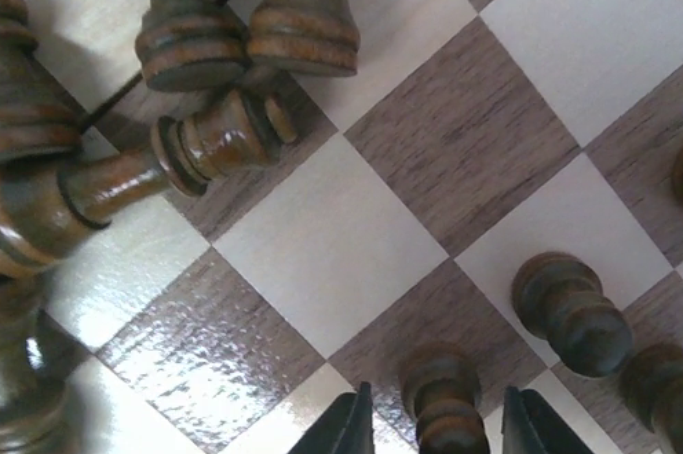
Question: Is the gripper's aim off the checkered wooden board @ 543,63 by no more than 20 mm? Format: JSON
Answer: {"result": false}

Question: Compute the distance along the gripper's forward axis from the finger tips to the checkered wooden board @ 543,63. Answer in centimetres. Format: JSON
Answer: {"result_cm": 2.5}

